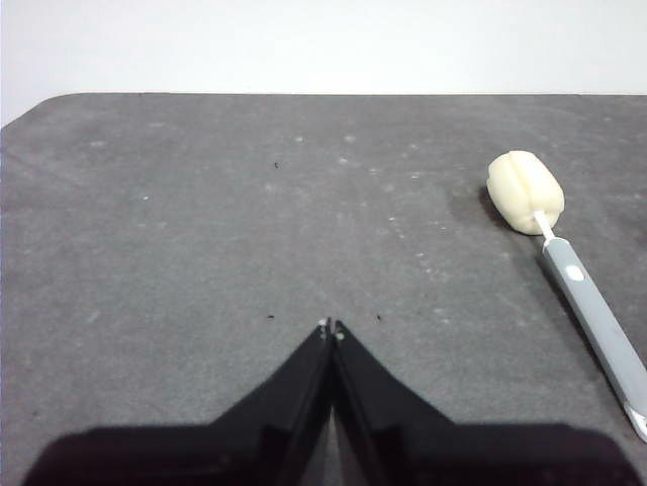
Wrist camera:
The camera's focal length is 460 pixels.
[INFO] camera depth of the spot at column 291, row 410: 0.08 m.
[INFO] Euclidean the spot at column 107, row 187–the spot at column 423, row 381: 0.35 m.
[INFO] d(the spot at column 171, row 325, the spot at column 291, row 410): 0.23 m.
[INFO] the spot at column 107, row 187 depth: 0.45 m.
